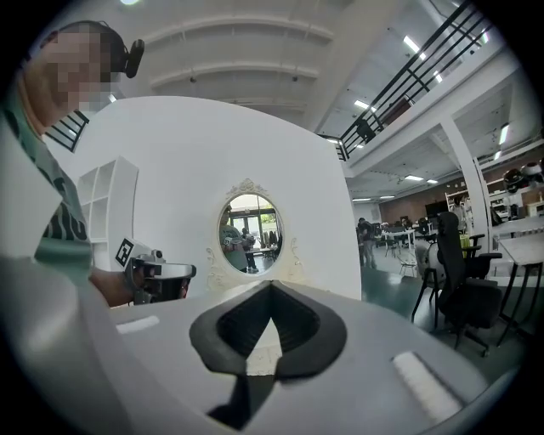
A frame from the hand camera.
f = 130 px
nearer the camera? point [303, 155] or point [382, 274]
(A) point [303, 155] (B) point [382, 274]
Answer: A
Point [301, 139] or point [378, 279], farther from camera?
(A) point [378, 279] (B) point [301, 139]
Answer: A
depth of point [257, 118]
(A) 55cm (B) 100cm (C) 30cm
Answer: B
checking depth order, point [237, 264] or point [348, 143] nearer the camera?
(A) point [237, 264] (B) point [348, 143]
Answer: A
how far is point [382, 274] from point [257, 118] in real life
(A) 215cm (B) 372cm
Answer: B
